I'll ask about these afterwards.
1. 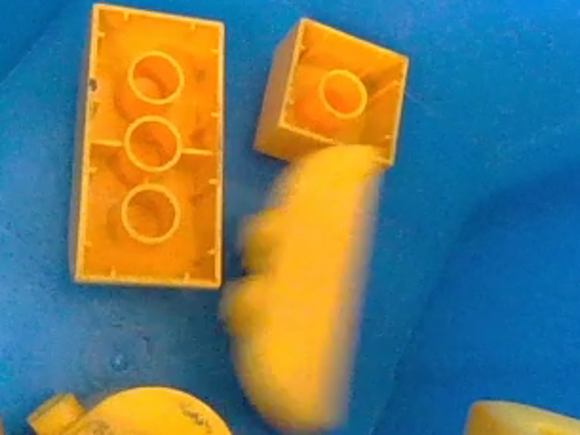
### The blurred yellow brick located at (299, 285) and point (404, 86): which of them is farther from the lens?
Point (404, 86)

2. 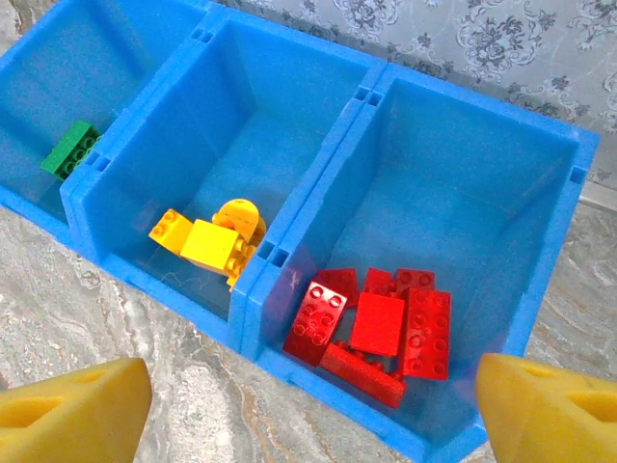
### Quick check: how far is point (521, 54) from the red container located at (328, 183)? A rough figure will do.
20 cm

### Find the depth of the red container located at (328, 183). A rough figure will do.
25 cm

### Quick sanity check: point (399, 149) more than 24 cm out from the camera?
Yes

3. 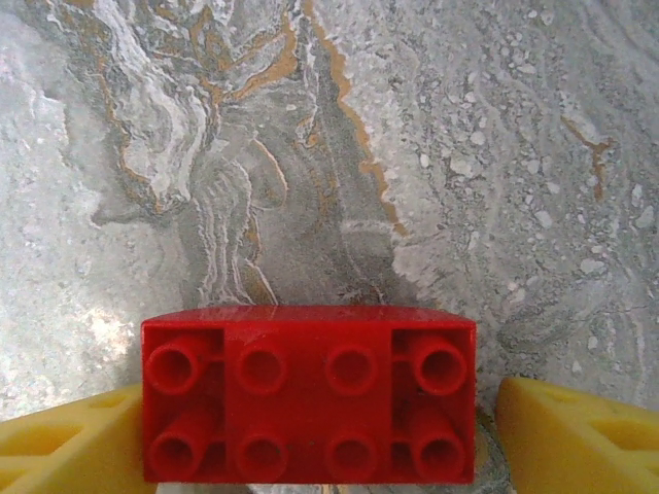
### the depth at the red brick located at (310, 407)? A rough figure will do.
7 cm

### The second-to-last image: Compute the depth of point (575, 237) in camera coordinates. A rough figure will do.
34 cm

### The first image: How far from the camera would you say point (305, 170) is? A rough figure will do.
18 cm

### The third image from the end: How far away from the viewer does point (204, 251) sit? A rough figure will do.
17 cm

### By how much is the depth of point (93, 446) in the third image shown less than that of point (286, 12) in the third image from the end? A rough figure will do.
14 cm

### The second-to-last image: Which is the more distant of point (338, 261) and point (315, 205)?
Point (338, 261)

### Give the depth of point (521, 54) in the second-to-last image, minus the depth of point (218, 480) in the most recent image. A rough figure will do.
23 cm

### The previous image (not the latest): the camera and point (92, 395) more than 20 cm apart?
No

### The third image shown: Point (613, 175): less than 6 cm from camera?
No

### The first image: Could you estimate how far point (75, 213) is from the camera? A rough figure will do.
16 cm

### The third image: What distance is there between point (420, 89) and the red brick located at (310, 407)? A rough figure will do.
7 cm

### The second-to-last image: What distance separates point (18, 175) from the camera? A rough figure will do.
37 cm

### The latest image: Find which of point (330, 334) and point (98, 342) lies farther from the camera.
Point (98, 342)

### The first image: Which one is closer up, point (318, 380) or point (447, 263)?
Point (318, 380)

